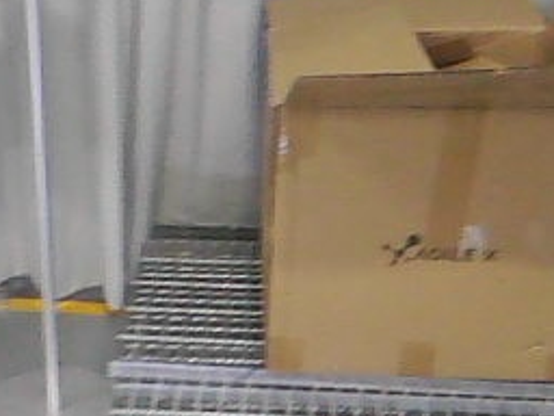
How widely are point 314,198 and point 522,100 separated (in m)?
0.303

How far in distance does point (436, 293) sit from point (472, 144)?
237 mm

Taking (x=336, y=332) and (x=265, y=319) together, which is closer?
(x=336, y=332)

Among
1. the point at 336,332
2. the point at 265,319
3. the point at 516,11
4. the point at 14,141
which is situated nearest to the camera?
the point at 336,332

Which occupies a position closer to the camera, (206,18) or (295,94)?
(295,94)

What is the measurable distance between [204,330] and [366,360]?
1.000 feet

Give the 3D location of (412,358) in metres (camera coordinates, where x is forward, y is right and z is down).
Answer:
(1.657, 0.204, 0.230)

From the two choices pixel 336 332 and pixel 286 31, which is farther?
pixel 286 31

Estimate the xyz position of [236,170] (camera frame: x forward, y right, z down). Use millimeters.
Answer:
(2220, -83, -78)

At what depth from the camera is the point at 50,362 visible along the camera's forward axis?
179.7 centimetres

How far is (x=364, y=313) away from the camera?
1.623 metres

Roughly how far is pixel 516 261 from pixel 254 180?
0.756m

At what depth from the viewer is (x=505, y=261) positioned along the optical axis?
5.233ft

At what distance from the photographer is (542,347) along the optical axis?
166.0cm

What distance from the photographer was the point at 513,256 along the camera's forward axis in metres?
1.594

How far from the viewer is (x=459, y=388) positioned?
1.664 meters

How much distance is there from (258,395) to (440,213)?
1.302 feet

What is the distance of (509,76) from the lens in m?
1.336

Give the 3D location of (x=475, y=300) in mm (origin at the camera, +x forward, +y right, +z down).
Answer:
(1620, 288, 137)

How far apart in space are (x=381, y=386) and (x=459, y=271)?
0.715ft

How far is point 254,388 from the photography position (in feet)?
5.462

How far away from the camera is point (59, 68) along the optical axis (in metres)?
2.061

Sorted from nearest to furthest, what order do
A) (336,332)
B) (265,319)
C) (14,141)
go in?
(336,332) < (265,319) < (14,141)
